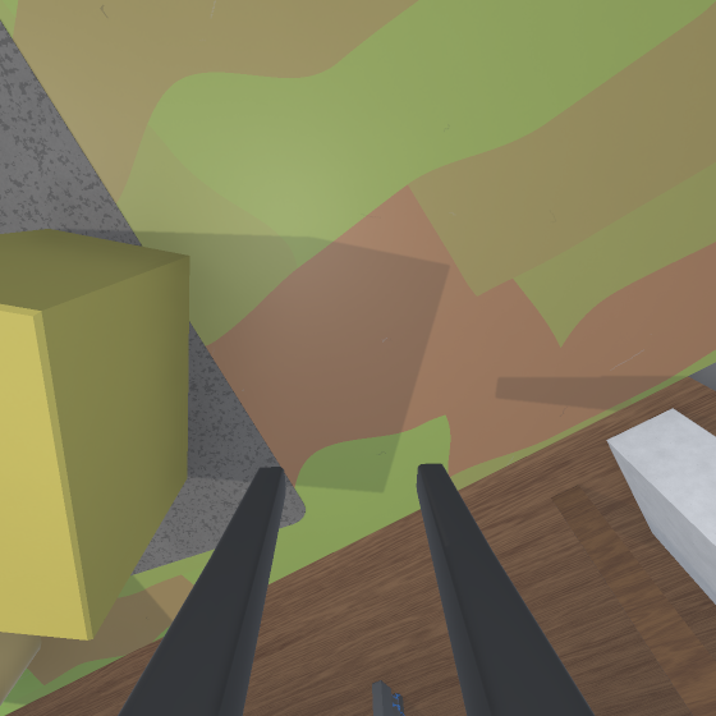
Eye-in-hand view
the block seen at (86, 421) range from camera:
8.9 centimetres.
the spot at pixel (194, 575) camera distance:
20.3 centimetres.
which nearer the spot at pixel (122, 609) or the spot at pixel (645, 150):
The spot at pixel (645, 150).
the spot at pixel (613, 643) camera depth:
175.0 centimetres.
